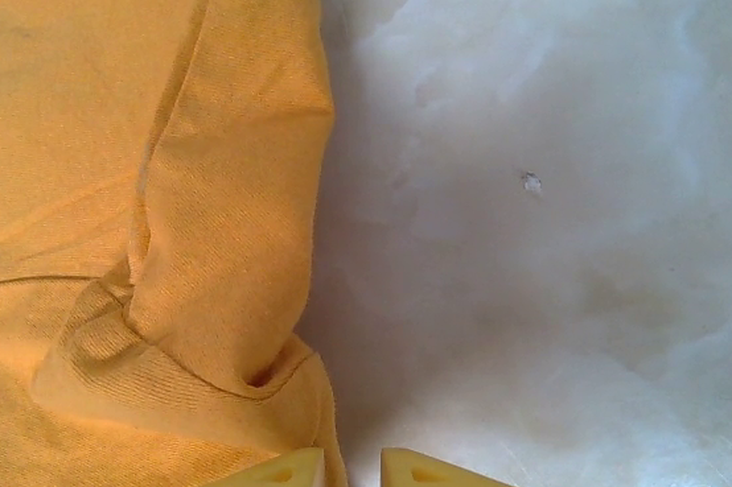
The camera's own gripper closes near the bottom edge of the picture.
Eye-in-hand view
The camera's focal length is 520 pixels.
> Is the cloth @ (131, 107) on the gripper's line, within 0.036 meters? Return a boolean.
false
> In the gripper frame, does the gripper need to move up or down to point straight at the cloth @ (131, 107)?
Shift up.
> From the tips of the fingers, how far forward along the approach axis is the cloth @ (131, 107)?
91 millimeters along the approach axis.
